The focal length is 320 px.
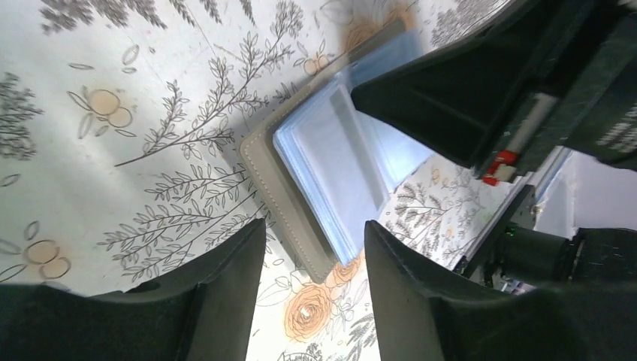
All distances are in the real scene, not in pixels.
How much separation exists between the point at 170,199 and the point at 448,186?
24.7 cm

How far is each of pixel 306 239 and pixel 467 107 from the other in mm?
112

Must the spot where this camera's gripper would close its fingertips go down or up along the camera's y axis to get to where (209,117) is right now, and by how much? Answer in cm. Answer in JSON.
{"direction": "up", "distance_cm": 5.0}

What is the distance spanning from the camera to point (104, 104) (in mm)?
126

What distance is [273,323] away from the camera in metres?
0.195

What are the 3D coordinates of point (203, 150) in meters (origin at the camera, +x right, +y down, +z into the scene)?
(-0.055, -0.016, 0.153)

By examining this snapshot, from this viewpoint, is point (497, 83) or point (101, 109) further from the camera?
point (497, 83)

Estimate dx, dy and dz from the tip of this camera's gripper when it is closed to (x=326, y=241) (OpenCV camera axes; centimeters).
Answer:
(0.6, 1.5, 4.4)

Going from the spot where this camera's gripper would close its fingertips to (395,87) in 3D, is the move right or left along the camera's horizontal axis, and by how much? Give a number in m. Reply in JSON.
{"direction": "right", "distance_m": 0.044}

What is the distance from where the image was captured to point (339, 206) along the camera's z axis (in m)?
0.188

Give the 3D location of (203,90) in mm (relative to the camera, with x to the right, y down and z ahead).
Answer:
(-54, -43, 149)

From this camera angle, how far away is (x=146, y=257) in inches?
5.66

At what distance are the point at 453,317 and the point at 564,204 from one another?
0.654 meters

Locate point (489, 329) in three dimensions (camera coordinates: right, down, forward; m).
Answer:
(0.024, 0.021, 0.046)

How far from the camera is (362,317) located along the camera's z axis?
0.250 meters

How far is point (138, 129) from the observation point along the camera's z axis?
13.4 cm

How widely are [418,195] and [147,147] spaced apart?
21.1 cm

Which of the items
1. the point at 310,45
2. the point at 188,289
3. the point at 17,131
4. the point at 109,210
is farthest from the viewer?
the point at 310,45

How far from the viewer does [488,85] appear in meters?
0.156

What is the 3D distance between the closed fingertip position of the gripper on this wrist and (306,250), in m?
0.041

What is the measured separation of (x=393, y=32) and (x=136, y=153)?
182mm

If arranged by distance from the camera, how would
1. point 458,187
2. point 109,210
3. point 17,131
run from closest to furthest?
1. point 17,131
2. point 109,210
3. point 458,187

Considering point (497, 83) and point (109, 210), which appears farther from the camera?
point (497, 83)

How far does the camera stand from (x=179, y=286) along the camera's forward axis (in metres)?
0.074

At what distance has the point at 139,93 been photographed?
0.132 m

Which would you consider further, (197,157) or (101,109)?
(197,157)

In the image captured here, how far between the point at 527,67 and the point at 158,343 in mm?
165
